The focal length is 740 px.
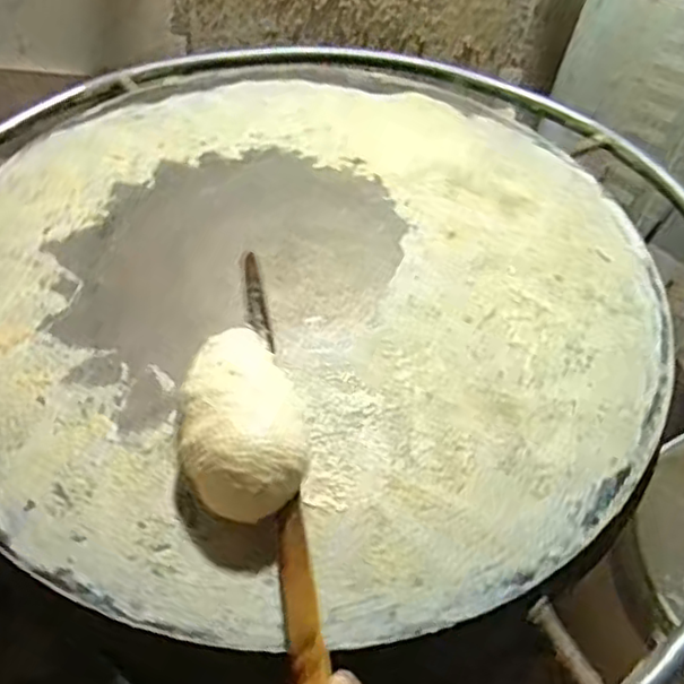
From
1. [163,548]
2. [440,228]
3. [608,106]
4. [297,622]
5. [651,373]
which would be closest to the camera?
[297,622]

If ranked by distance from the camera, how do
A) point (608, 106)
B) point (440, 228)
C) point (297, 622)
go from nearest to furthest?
point (297, 622), point (440, 228), point (608, 106)

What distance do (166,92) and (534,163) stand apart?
41.4 cm

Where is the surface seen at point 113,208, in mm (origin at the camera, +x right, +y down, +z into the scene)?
(-218, -128, 699)

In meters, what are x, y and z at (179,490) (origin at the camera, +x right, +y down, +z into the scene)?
(-0.114, 0.104, 0.514)

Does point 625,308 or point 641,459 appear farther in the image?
point 625,308

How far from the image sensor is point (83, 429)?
546 millimetres

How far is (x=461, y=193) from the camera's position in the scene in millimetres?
731

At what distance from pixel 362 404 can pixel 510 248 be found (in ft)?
0.741

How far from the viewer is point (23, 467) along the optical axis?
0.524 m

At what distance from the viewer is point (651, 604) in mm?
672

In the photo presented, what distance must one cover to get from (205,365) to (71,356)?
132mm

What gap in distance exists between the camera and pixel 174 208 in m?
0.697

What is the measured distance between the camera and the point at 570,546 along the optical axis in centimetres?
51.7

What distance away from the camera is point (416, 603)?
1.591 ft

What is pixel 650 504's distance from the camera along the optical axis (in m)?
0.802

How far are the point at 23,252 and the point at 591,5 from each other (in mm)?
728

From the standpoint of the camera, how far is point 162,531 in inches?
19.77

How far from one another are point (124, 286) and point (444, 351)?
0.277 m

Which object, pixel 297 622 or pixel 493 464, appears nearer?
pixel 297 622

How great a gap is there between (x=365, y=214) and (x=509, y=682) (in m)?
0.417

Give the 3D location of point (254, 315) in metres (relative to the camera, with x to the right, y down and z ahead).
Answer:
(-0.071, -0.021, 0.605)

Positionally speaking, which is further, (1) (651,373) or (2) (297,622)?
(1) (651,373)
